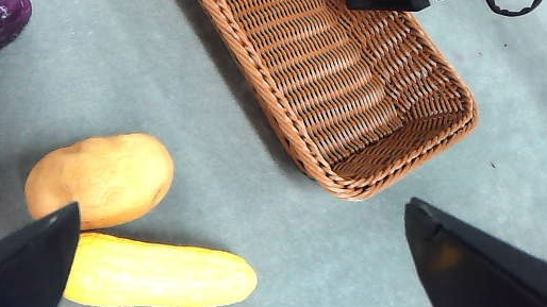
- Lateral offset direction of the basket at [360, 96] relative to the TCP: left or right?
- right
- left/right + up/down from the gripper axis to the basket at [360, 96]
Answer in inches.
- right by 4.4 inches and down by 2.8 inches
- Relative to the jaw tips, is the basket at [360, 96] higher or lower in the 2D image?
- higher
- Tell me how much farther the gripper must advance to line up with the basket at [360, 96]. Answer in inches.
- 13.1 inches
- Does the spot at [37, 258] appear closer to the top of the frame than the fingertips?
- no
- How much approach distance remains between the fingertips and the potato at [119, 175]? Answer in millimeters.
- 156 millimeters
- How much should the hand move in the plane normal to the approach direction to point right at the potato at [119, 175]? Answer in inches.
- left by 3.1 inches and down by 2.7 inches
